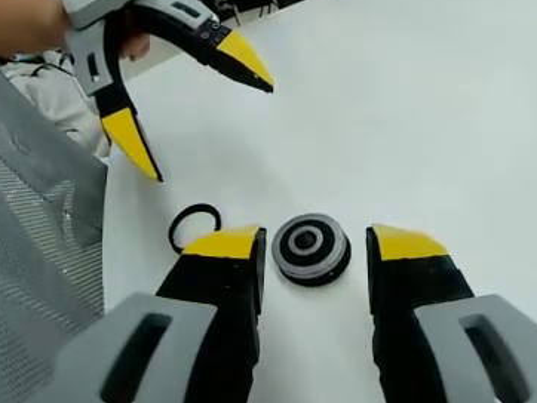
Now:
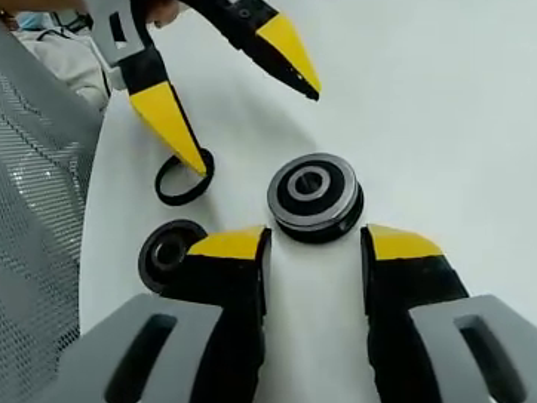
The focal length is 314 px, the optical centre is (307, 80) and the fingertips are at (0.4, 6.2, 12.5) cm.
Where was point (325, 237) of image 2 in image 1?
[322, 281]
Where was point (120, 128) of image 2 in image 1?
[121, 174]
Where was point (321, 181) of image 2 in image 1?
[315, 238]
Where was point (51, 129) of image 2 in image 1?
[57, 179]
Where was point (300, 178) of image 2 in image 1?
[298, 236]
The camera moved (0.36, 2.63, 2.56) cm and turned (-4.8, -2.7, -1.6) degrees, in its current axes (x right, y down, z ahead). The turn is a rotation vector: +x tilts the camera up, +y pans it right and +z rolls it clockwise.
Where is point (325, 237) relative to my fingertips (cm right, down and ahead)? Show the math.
Same point in image 1: (322, 281)
Lens distortion: too large to triangulate
Depth ~ 12.2 cm
Right of the camera ~ 0.8 cm
Down from the camera ~ 6.7 cm
From the fingertips = (right, down, depth) - fingertips = (0.8, 6.7, 12.2) - (0.4, 6.2, 12.5) = (0.4, 0.5, -0.3) cm
If I closed now, would that point be between the fingertips? yes
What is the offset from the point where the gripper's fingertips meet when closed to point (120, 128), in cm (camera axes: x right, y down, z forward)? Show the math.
Same point in image 1: (121, 174)
Lens distortion: too large to triangulate
Depth ~ 25.6 cm
Right of the camera ~ -17.6 cm
Down from the camera ~ 4.5 cm
From the fingertips = (right, down, depth) - fingertips = (-17.6, 4.5, 25.6) - (0.4, 6.2, 12.5) = (-18.0, -1.7, 13.1) cm
If I closed now, would that point be between the fingertips? no
